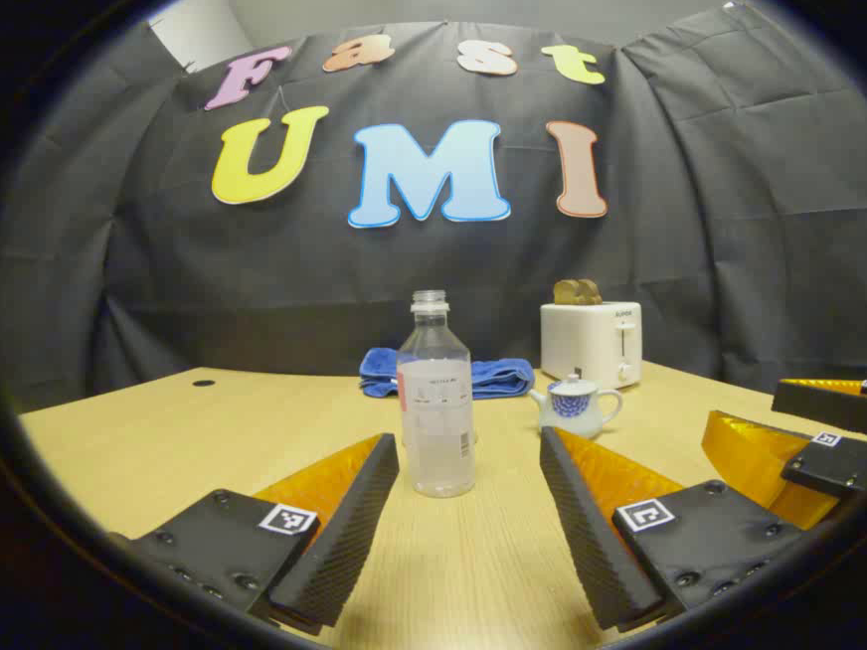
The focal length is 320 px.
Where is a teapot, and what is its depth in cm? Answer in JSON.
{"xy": [567, 405], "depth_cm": 34.1}
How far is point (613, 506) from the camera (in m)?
0.071
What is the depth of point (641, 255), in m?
0.705
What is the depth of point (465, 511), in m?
0.222
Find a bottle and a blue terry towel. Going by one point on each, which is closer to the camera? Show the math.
Bottle: at (434, 360), depth ≈ 25.2 cm
Blue terry towel: at (505, 375), depth ≈ 57.6 cm
Comparison: 25.2 < 57.6
Closer to the camera: bottle
